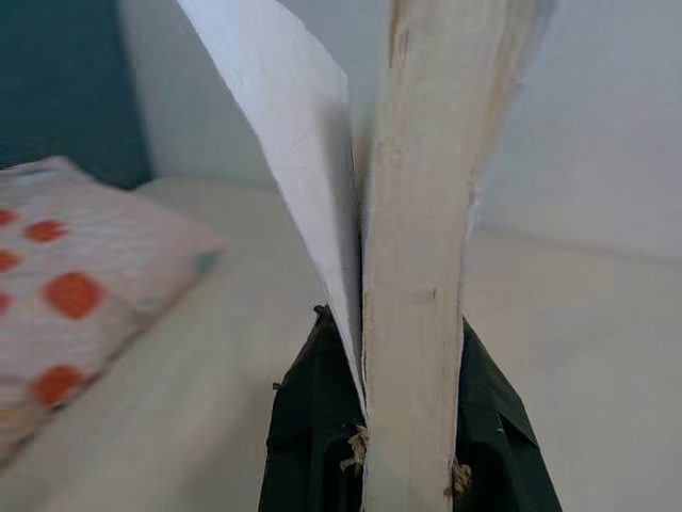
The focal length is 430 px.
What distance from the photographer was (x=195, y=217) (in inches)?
33.73

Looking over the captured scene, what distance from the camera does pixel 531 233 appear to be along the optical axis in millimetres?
868

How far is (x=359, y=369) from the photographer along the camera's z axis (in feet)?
0.22

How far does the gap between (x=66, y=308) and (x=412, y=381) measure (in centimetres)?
54.8

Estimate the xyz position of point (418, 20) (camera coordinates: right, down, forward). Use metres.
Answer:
(0.011, -0.033, 0.062)

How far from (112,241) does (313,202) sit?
60.0 centimetres

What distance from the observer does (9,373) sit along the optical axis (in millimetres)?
438

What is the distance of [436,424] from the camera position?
0.06 m

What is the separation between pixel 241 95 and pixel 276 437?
53mm

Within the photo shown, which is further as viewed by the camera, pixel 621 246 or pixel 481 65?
pixel 621 246

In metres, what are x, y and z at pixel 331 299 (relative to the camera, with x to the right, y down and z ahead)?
(-0.002, 0.007, 0.068)

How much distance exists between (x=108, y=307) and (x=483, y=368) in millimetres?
560

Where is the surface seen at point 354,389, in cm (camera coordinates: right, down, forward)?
(0.2, 2.2, 7.0)

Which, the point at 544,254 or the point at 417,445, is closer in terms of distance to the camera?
the point at 417,445

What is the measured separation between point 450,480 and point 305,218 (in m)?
0.05

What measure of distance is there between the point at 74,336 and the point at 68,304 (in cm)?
3.8

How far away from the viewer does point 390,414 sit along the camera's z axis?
2.52 inches

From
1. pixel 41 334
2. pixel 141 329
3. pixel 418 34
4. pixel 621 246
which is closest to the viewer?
pixel 418 34

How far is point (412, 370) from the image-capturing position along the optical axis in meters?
0.06

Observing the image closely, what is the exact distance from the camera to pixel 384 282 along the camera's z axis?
0.06m

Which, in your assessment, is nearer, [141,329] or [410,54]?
[410,54]

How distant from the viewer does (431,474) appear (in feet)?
0.21

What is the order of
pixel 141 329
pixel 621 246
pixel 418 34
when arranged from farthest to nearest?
pixel 621 246, pixel 141 329, pixel 418 34
